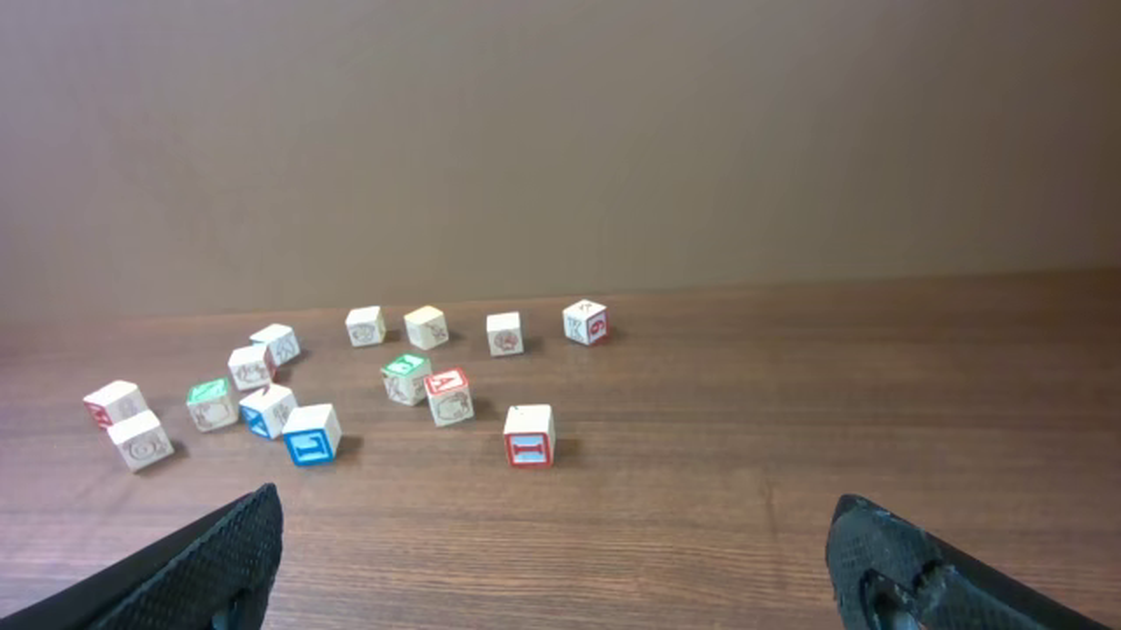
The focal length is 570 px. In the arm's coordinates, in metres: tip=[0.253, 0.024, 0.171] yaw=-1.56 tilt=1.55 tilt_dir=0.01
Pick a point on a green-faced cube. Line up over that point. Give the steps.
Green-faced cube: at (407, 370)
Where the gripper would land: below the image
Offset right in the image ≈ -0.139 m
Offset up in the image ≈ 0.324 m
Image right, in the arm's axes = (cos(yaw), sin(yaw)) = (cos(-1.56), sin(-1.56)) = (0.011, -1.000)
Image up, in the arm's axes = (-sin(yaw), cos(yaw)) = (1.000, 0.011)
Move = offset right × image right + offset up × image up = -0.139 × (0.011, -1.000) + 0.324 × (1.000, 0.011) = (0.322, 0.143) m
Goal = tip + move = (0.253, 0.024) + (0.322, 0.143) = (0.575, 0.167) m
Distance to move = √(0.322² + 0.143²) = 0.352 m
Lined up before moving (within 0.02 m)? 0.352 ≥ 0.02, so no
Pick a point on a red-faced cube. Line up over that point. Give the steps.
Red-faced cube: at (449, 392)
Where the gripper would land: below the image
Offset right in the image ≈ -0.099 m
Offset up in the image ≈ 0.290 m
Image right, in the arm's axes = (cos(yaw), sin(yaw)) = (cos(-1.56), sin(-1.56)) = (0.011, -1.000)
Image up, in the arm's axes = (-sin(yaw), cos(yaw)) = (1.000, 0.011)
Move = offset right × image right + offset up × image up = -0.099 × (0.011, -1.000) + 0.290 × (1.000, 0.011) = (0.289, 0.102) m
Goal = tip + move = (0.253, 0.024) + (0.289, 0.102) = (0.542, 0.126) m
Distance to move = √(0.289² + 0.102²) = 0.306 m
Lined up before moving (within 0.02 m)? 0.306 ≥ 0.02, so no
